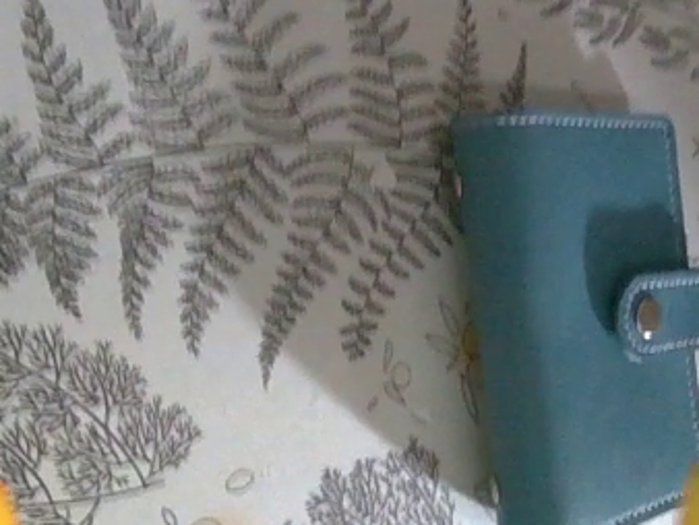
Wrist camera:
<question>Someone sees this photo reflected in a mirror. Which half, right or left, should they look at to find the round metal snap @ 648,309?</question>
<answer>left</answer>
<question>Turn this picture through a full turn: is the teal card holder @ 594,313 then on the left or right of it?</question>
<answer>right</answer>
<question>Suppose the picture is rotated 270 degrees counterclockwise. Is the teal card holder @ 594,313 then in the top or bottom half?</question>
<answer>bottom</answer>
